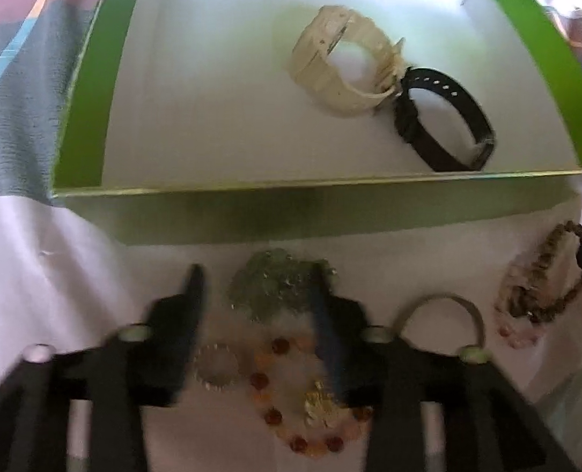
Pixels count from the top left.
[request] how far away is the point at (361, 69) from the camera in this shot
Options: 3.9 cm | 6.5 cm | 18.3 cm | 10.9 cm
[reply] 18.3 cm
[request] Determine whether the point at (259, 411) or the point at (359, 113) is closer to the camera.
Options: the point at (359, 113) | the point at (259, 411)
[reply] the point at (259, 411)
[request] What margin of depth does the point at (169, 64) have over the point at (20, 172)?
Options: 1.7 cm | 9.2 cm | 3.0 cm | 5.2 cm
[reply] 3.0 cm
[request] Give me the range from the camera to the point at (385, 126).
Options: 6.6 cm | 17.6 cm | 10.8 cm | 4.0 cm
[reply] 17.6 cm
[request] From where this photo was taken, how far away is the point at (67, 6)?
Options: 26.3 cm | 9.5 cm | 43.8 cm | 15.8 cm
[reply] 15.8 cm
